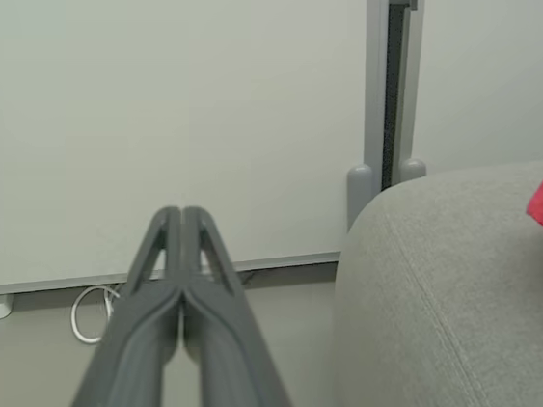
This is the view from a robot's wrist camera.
Given the seat near (489, 365) and the surface at (283, 127), return the one farther from the camera.
A: the surface at (283, 127)
B: the seat near (489, 365)
Answer: A
what is distance of the surface at (103, 140) to the camera
A: 33.1 centimeters
B: 71.1 centimeters
Answer: B
The surface at (329, 253): how much farther than the surface at (149, 159)?
A: 27.4 centimeters
B: 12.6 centimeters
Answer: B
Which has the larger distance to the camera, the surface at (458, 368) or the surface at (517, 13)?
A: the surface at (458, 368)
B: the surface at (517, 13)
Answer: B
Please report the distance between the lens and the surface at (439, 79).
A: 49.8 centimeters
B: 73.6 centimeters
Answer: B
The surface at (103, 140) from the seat near (489, 365), distance?
A: 15.2 centimeters
B: 59.8 centimeters
C: 30.2 centimeters
D: 118.4 centimeters
Answer: B
Distance between the surface at (283, 127) and the surface at (517, 13) please
A: 14.9 centimeters
B: 22.8 centimeters
C: 9.7 centimeters
D: 35.0 centimeters
Answer: D
